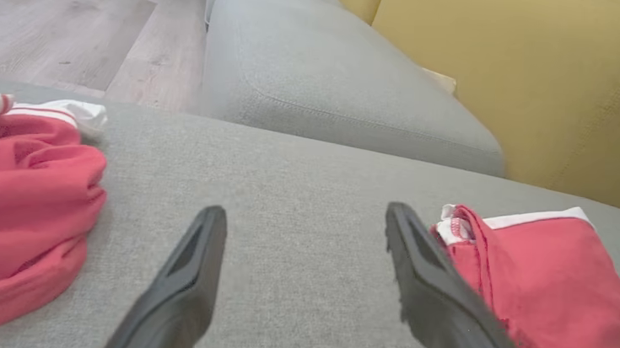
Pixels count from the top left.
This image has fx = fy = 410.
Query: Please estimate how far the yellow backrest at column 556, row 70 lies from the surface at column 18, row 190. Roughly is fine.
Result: ~89cm
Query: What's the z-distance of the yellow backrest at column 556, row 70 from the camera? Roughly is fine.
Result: ~80cm
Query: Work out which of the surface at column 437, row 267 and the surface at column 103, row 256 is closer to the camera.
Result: the surface at column 437, row 267
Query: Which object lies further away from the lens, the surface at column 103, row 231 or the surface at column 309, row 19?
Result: the surface at column 309, row 19
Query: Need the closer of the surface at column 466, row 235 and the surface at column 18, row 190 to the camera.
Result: the surface at column 18, row 190
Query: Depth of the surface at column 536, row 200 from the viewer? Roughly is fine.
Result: ~52cm
